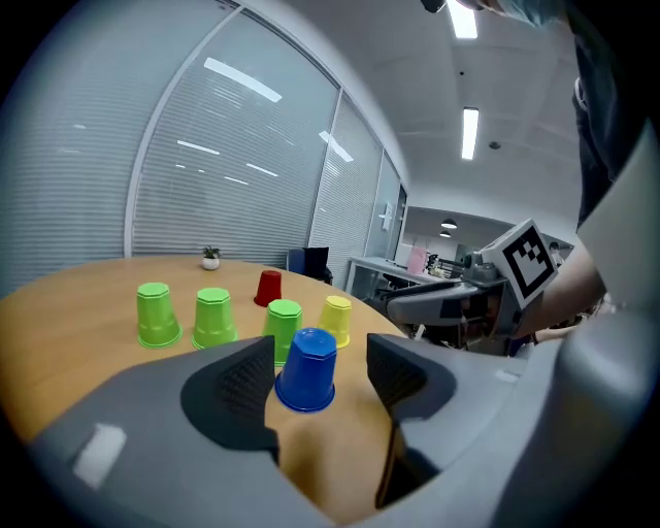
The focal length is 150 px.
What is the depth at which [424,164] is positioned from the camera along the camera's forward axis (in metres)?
3.346

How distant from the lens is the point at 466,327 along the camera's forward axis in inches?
5.02

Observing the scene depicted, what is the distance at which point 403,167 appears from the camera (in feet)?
9.515

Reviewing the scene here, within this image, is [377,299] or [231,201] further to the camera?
[377,299]

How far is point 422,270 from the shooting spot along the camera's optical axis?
145.3cm

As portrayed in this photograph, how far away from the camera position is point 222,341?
18.3 cm

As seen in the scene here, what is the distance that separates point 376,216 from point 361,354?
2.221 m

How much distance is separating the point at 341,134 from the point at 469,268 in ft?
5.206

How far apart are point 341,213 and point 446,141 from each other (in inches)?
129.30

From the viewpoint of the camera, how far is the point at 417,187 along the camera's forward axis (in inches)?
139.74

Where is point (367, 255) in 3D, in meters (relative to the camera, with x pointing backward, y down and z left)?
(-2.235, -0.101, -0.567)

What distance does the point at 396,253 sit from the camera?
3658 mm

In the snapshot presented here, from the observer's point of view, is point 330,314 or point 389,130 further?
point 389,130

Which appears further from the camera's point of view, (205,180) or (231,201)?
(231,201)

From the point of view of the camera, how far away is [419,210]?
164.04 inches

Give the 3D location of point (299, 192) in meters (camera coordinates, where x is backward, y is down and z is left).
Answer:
(-1.033, -0.494, 0.207)

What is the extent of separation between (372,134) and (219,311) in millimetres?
2357

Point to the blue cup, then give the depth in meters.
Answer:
(306, 368), 0.127 meters
